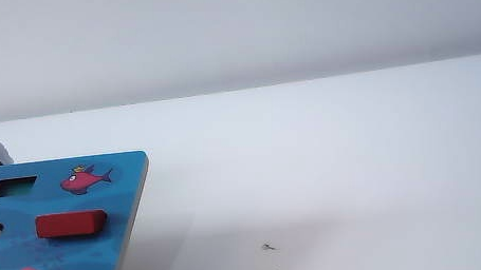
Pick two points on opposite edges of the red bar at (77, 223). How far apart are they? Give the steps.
Real size ≈ 3.4 cm
Opposite edges: (36, 228), (105, 221)
Size in the image = sqrt((105 - 36)^2 + (228 - 221)^2) = 69 px
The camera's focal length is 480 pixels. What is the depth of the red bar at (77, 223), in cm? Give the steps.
Depth = focal length * real size / size in the image = 480 * 3.4 / 69 = 23.7 cm
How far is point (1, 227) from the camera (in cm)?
26.8
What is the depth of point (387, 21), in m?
0.509
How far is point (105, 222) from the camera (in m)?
0.255
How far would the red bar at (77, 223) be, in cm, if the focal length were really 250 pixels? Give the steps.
Depth = focal length * real size / size in the image = 250 * 3.4 / 69 = 12.3 cm
